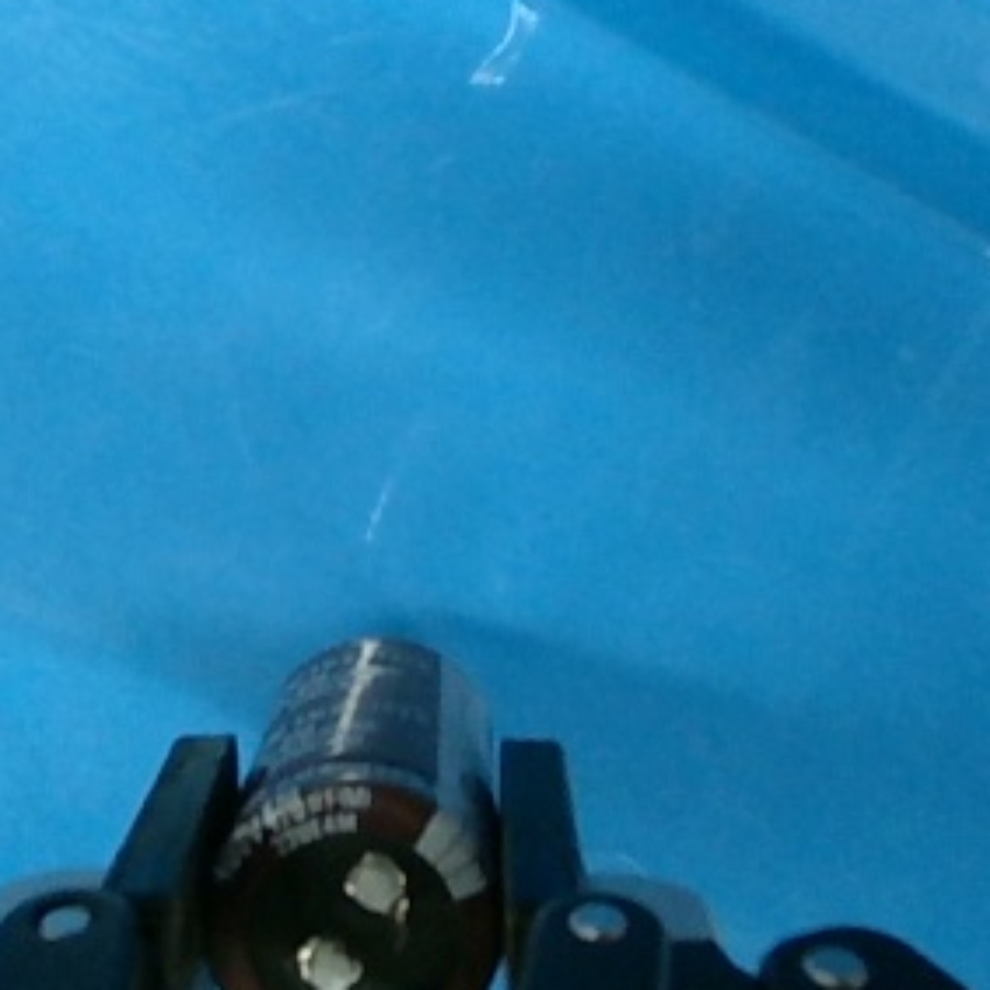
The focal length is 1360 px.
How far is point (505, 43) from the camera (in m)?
0.170
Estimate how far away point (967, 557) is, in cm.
18.3
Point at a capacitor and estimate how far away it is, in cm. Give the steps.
Pixel: (355, 879)
Endpoints: (222, 851), (495, 851)
Span in pixels = 495 − 222 = 273 px
Real span ≈ 2.7 cm
Distance = focal length × real span ÷ span in pixels = 1360 × 2.7 ÷ 273 = 13.5 cm
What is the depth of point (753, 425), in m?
0.181
